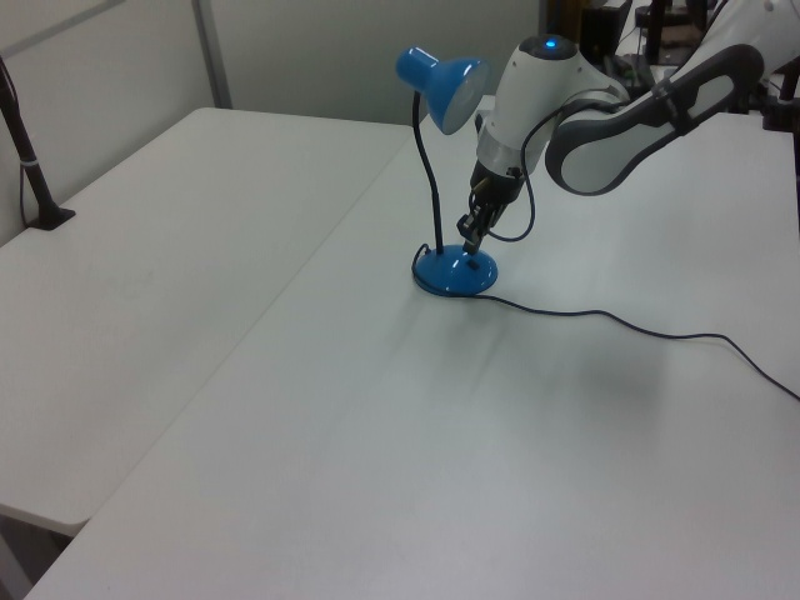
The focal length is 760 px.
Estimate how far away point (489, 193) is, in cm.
107.8
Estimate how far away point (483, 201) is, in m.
1.091
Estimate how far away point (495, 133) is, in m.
1.012
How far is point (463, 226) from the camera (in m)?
1.106
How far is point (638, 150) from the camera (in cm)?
89.4
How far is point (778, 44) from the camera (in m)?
0.825
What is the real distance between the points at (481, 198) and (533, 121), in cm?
14.8
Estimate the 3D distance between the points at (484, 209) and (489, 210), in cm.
2.1
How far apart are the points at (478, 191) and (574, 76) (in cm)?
21.4
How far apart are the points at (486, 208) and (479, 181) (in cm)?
4.4
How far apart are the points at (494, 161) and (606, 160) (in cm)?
18.0
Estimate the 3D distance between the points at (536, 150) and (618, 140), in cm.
15.2
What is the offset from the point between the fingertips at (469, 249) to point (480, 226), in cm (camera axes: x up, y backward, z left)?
3.0, 6.0, -1.1
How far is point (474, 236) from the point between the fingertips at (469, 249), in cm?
7.4
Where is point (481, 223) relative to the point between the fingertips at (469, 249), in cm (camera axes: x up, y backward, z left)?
3.4, 7.2, -1.2
